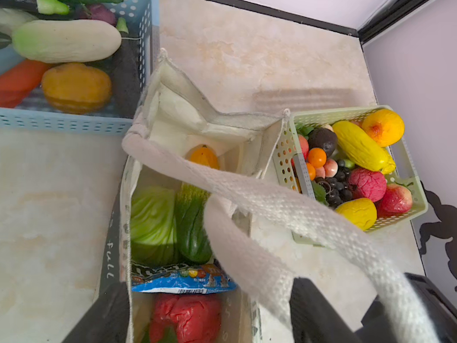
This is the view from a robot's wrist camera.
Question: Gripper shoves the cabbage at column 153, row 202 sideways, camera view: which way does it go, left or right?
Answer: left

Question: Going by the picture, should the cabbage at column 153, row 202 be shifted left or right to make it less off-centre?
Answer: right

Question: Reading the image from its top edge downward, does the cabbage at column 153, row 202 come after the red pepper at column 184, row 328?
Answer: no

